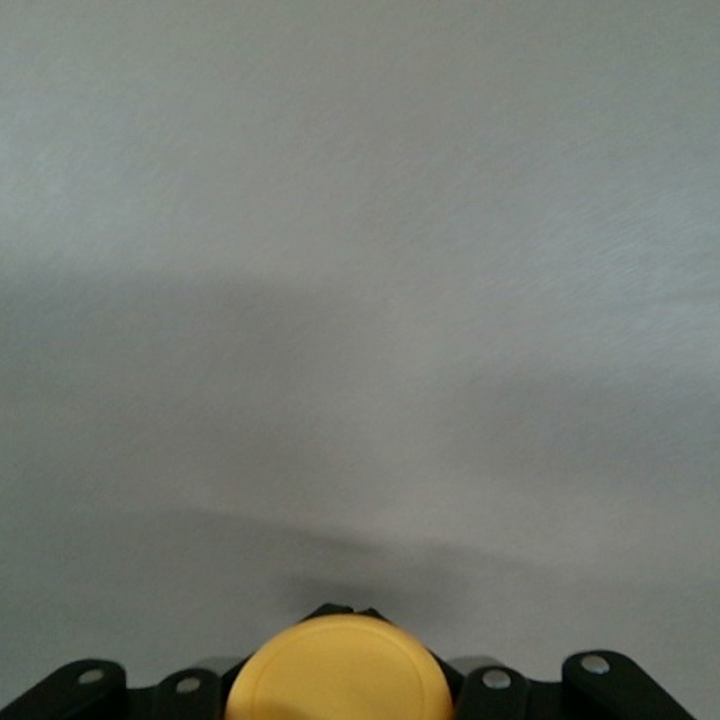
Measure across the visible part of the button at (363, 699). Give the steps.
Physical size ≈ 3.8 cm
Edges: (228, 699), (450, 699)
Size in pixels = 450 - 228 = 222 px
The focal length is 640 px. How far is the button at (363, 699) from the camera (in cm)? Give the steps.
Distance from the camera = focal length · physical size / size in pixels = 640 · 3.8 / 222 = 11.0 cm
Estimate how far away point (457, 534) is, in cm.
19.2
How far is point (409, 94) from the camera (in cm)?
17.2
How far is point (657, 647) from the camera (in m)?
0.199
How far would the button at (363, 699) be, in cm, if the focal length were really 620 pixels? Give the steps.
Distance from the camera = focal length · physical size / size in pixels = 620 · 3.8 / 222 = 10.6 cm
